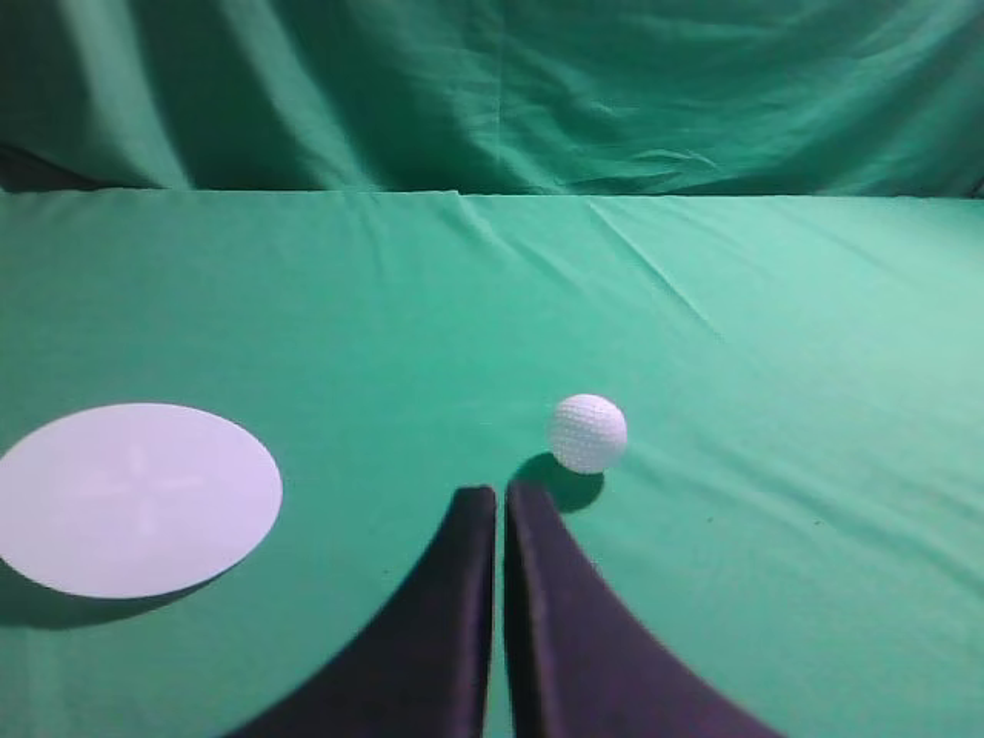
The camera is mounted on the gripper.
The breadth of the ball is about 1.5 inches.
The estimated distance from the flat white round plate at [136, 497] to the ball at [589, 432] is 8.2 inches.
